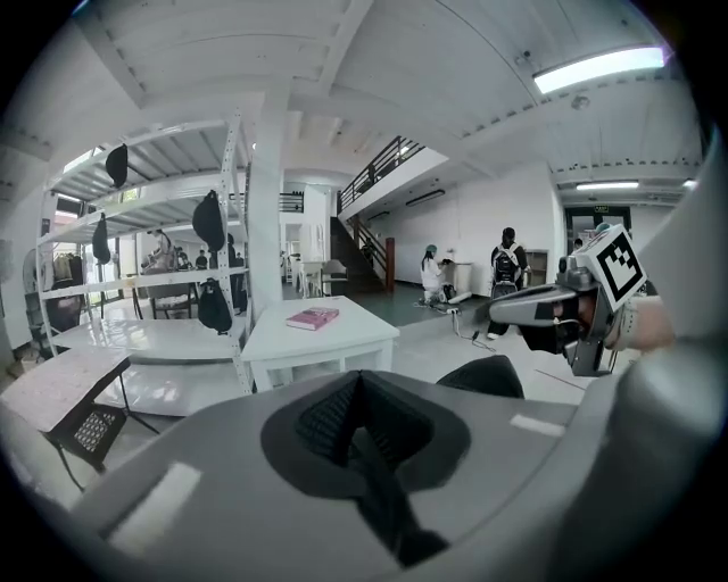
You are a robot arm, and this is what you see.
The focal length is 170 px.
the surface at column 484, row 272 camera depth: 3.11 metres
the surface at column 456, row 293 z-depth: 3.36 metres
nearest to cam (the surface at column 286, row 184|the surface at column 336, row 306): the surface at column 336, row 306
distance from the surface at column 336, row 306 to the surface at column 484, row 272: 3.43 metres
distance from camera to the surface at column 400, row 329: 2.00 metres
